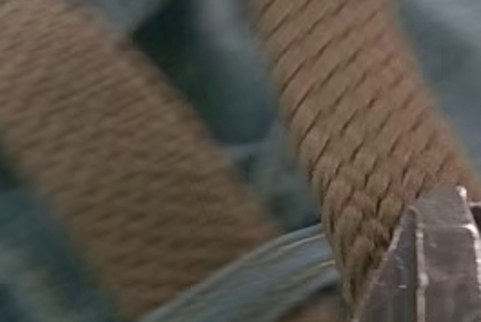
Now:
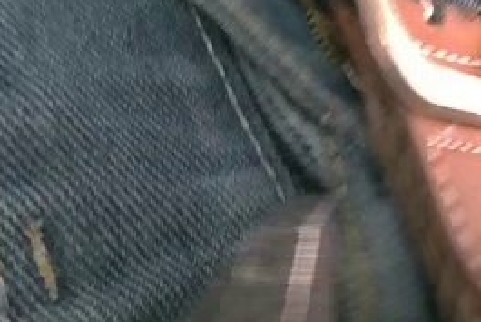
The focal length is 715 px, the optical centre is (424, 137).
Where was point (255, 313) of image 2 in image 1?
on the gripper
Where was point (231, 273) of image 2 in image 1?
on the gripper
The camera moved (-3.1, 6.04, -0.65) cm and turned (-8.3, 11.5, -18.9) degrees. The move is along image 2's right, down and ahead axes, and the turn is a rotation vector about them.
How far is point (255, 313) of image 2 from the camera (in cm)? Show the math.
Same point in image 1: it moves with the camera, so can't triangulate
Depth by eye: about 6.5 cm
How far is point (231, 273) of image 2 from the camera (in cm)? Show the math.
Same point in image 1: it moves with the camera, so can't triangulate
Depth by eye: about 7.0 cm
